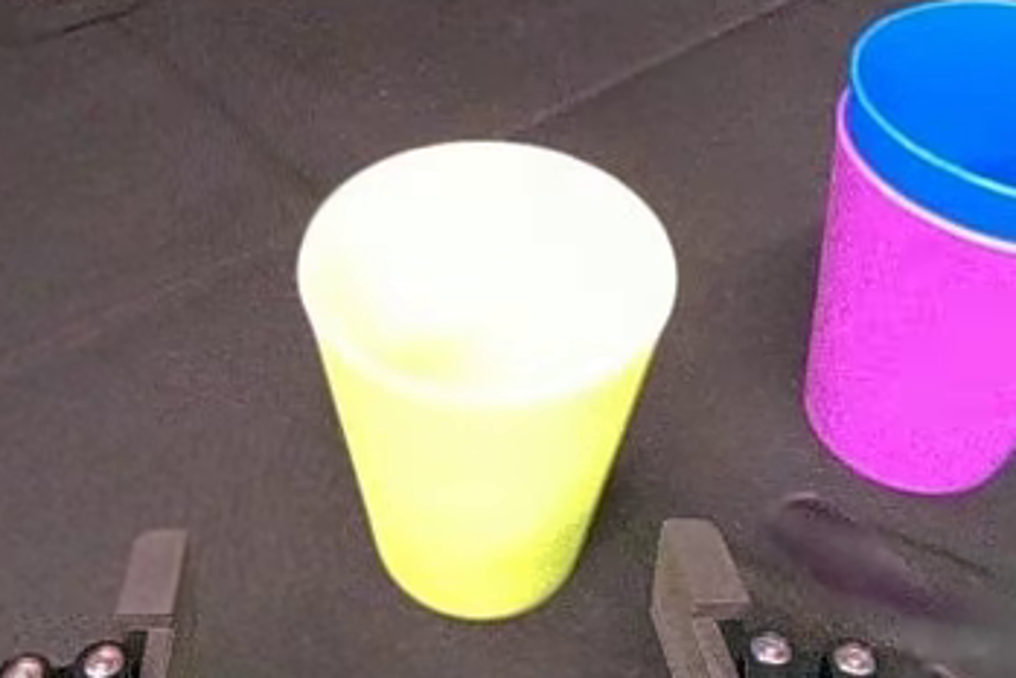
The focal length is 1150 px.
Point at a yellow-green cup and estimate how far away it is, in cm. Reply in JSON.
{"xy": [487, 280], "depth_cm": 22.9}
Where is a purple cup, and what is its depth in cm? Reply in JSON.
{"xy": [953, 333], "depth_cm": 21.0}
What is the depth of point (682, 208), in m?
0.325
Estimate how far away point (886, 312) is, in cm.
21.9
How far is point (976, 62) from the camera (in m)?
0.235
